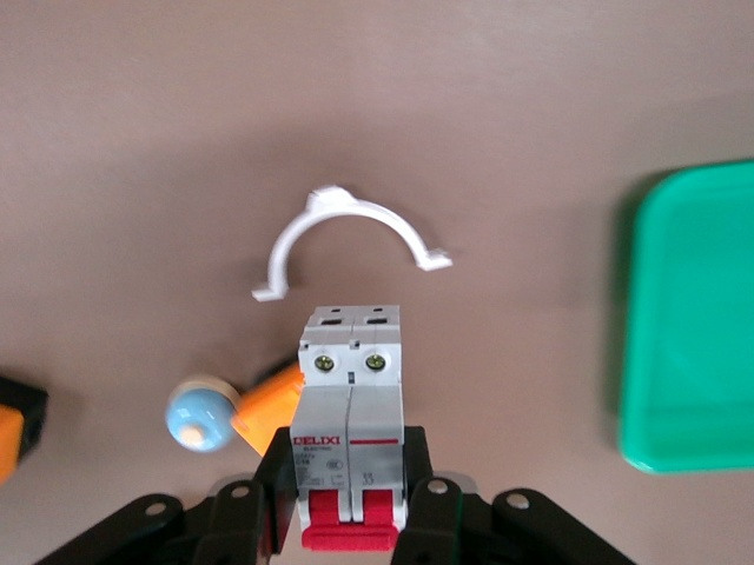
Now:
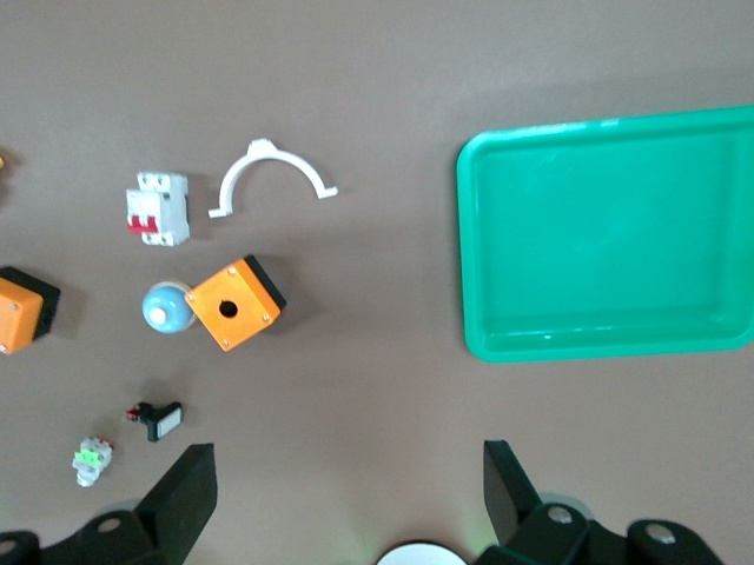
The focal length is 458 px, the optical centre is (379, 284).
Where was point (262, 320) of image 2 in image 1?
hidden
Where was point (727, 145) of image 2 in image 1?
out of view
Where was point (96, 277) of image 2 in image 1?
[95, 375]
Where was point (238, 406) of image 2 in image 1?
hidden
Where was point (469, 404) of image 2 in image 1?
[607, 508]
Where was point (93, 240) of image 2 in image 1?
[86, 329]
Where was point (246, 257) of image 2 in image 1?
hidden
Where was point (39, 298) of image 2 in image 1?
[18, 417]
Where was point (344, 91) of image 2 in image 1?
[459, 105]
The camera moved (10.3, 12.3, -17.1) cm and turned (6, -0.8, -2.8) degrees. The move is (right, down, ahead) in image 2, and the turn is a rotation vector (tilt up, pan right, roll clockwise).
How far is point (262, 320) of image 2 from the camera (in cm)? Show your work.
In image 1: hidden, so can't triangulate
Estimated depth ≈ 51.1 cm
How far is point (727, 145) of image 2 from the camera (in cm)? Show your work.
In image 1: out of view, so can't triangulate
Estimated depth ≈ 47.9 cm
